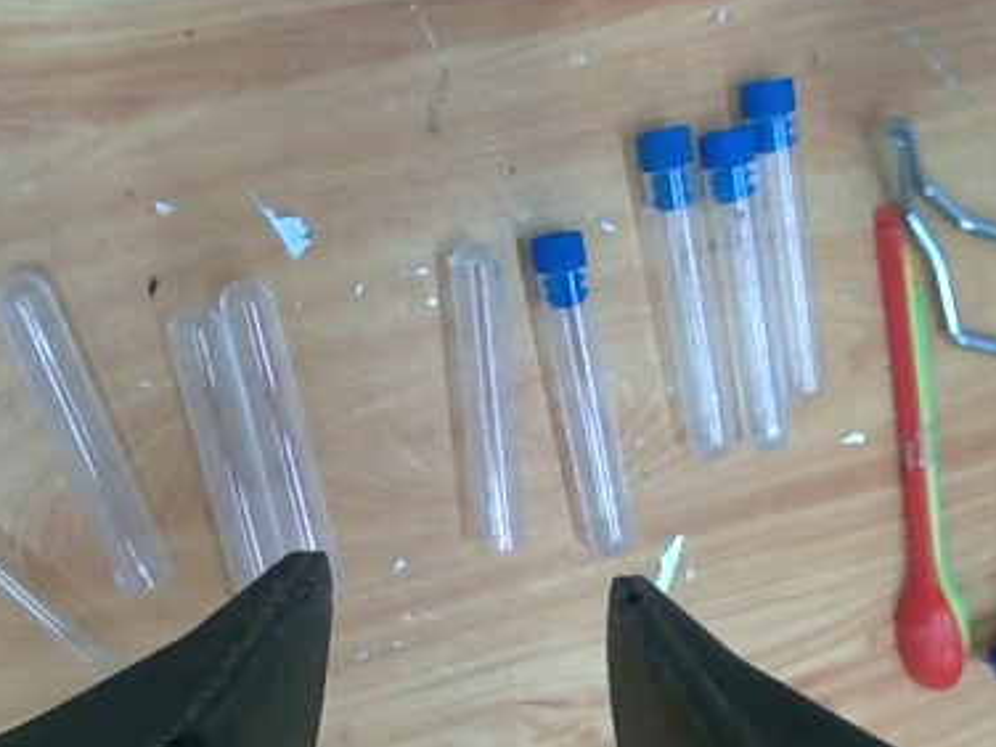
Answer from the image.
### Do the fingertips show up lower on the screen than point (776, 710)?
No.

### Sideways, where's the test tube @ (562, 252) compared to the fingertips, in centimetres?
2.1 cm to the right.

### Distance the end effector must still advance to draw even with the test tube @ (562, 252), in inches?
4.6 in.

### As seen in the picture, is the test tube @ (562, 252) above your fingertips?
Yes.

